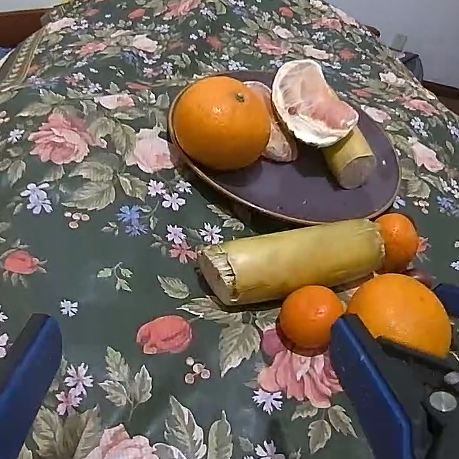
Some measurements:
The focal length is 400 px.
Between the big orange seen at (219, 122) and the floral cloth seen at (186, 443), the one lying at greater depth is the big orange.
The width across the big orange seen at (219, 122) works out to 6.6 cm.
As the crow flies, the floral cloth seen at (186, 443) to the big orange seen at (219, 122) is 18.4 cm.
